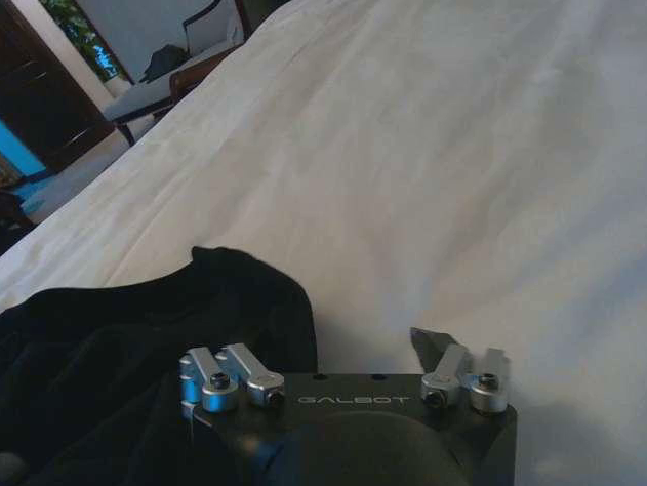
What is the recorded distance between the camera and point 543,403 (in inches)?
5.97

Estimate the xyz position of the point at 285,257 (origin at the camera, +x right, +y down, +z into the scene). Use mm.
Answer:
(-27, 11, 281)

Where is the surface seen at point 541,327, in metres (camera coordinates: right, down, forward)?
(0.094, 0.037, 0.172)

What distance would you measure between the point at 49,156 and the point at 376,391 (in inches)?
195.79

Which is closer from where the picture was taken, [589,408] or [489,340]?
[589,408]

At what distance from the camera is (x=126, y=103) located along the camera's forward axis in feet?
10.791

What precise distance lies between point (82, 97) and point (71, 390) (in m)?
5.069

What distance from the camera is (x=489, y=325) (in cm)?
18.3

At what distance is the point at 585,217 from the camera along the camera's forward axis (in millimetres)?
201

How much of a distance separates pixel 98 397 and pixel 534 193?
0.904ft

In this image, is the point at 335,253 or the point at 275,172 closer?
the point at 335,253

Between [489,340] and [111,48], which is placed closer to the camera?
[489,340]

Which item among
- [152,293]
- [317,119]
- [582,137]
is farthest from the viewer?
[317,119]

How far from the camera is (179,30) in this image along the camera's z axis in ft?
11.235

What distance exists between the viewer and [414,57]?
0.447m

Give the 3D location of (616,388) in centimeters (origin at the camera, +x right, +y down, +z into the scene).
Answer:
(10.7, 5.3, 14.6)

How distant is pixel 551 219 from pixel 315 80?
41.2cm

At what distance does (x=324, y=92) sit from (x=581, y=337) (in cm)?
41.1

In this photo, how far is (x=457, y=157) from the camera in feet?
0.909

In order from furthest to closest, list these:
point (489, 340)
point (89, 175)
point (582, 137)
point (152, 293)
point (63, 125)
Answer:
point (63, 125), point (89, 175), point (152, 293), point (582, 137), point (489, 340)

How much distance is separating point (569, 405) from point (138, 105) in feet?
11.952

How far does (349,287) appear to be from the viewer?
235mm

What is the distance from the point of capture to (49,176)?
13.814ft
